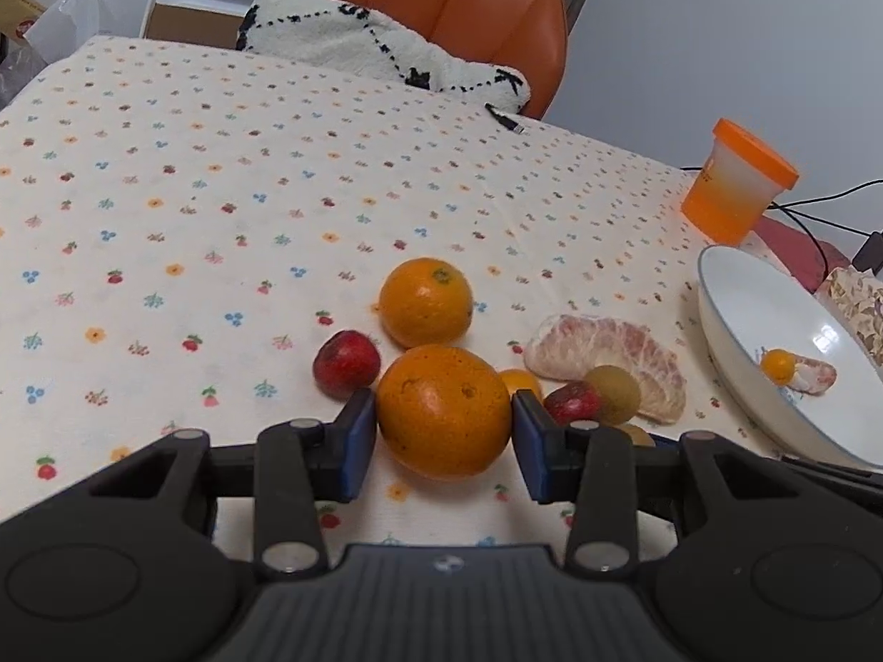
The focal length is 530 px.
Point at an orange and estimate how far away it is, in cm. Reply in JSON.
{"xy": [442, 403], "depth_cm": 14.1}
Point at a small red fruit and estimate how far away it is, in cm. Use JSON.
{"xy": [346, 364], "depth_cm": 17.6}
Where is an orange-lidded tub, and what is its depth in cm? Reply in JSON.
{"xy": [743, 173], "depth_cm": 44.4}
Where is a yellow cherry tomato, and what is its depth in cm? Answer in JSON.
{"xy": [779, 364], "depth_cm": 28.8}
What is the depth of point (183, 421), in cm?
15.1
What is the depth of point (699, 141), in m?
1.206
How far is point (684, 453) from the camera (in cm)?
9.2
